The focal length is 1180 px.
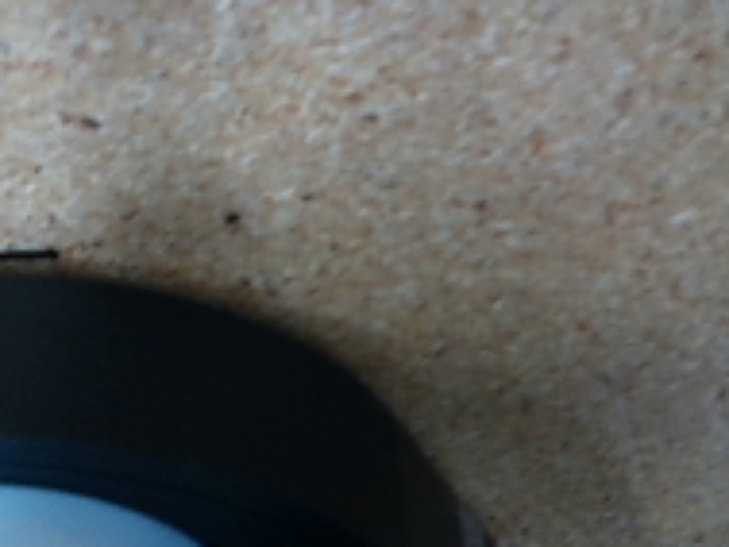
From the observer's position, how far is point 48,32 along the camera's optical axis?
0.421ft

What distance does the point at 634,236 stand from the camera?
15.4cm

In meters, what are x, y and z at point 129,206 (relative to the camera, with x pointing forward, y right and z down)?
(0.146, -0.029, -0.008)

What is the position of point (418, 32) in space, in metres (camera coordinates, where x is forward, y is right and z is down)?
(0.131, 0.006, -0.027)

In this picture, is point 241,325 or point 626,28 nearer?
point 626,28

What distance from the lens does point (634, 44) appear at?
134mm

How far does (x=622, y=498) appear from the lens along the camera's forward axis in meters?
0.195

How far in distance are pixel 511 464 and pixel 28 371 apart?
8.2 cm

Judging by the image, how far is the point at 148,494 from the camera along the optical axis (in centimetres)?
13.7

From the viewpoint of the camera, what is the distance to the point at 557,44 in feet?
0.437

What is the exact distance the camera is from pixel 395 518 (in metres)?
0.156

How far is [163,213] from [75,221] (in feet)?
0.037

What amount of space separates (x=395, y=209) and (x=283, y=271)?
0.018 m

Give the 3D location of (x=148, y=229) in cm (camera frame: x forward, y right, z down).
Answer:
(14.9, -2.7, -0.6)

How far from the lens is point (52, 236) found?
0.487ft

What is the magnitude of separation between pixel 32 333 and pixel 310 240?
0.037m

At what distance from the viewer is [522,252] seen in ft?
0.509

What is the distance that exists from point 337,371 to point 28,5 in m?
0.064

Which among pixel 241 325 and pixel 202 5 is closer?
pixel 202 5
